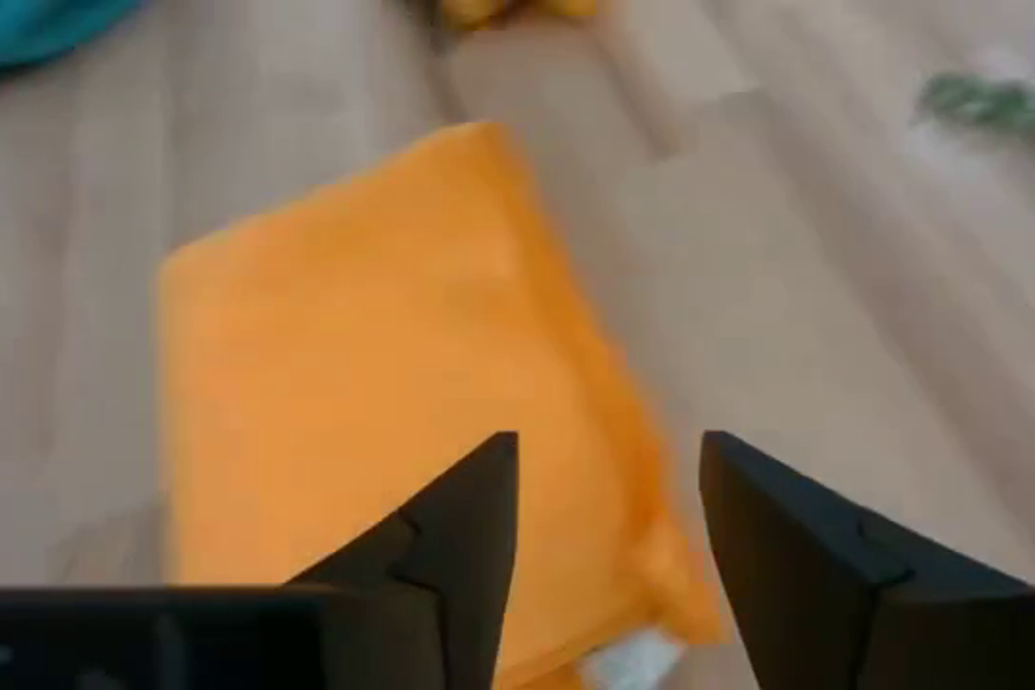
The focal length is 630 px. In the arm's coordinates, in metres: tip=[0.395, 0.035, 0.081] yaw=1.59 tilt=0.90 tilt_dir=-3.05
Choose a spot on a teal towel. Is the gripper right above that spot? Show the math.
Teal towel: pixel (10, 31)
Where the gripper would land: (623, 565)
Offset right in the picture ≈ -0.289 m
Offset up in the picture ≈ 0.251 m
Picture right, in the arm's axes = (cos(yaw), sin(yaw)) = (cos(1.59), sin(1.59)) = (-0.019, 1.000)
Picture up, in the arm's axes = (-sin(yaw), cos(yaw)) = (-1.000, -0.019)
Move = offset right * picture right + offset up * picture up = -0.289 * (-0.019, 1.000) + 0.251 * (-1.000, -0.019) = (-0.246, -0.294) m
Goal = tip + move = (0.395, 0.035) + (-0.246, -0.294) = (0.149, -0.259) m
Length of the move = sqrt((-0.246)^2 + (-0.294)^2) = 0.383 m
Lined up (within 0.02 m)? 0.383 >= 0.02, so no
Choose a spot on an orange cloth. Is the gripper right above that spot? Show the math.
Orange cloth: pixel (380, 334)
Where the gripper would land: (623, 565)
Offset right in the picture ≈ -0.086 m
Offset up in the picture ≈ 0.084 m
Picture right, in the arm's axes = (cos(yaw), sin(yaw)) = (cos(1.59), sin(1.59)) = (-0.019, 1.000)
Picture up, in the arm's axes = (-sin(yaw), cos(yaw)) = (-1.000, -0.019)
Move = offset right * picture right + offset up * picture up = -0.086 * (-0.019, 1.000) + 0.084 * (-1.000, -0.019) = (-0.082, -0.088) m
Goal = tip + move = (0.395, 0.035) + (-0.082, -0.088) = (0.313, -0.053) m
Length of the move = sqrt((-0.082)^2 + (-0.088)^2) = 0.120 m
Lined up (within 0.02 m)? 0.120 >= 0.02, so no
